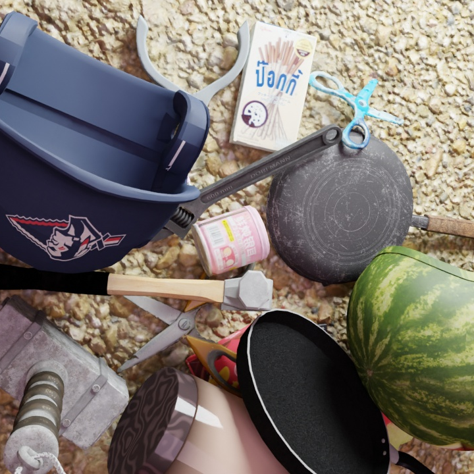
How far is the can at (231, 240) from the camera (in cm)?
71.5
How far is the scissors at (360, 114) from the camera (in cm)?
75.7
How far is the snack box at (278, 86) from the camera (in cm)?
75.0
